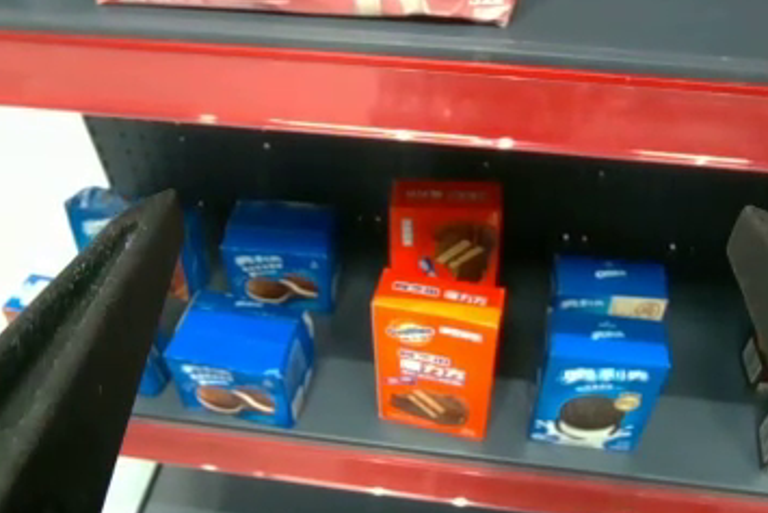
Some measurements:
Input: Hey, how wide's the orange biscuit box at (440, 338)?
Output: Around 4.0 in, I'd say.
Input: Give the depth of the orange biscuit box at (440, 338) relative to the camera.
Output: Its depth is about 22.9 in.
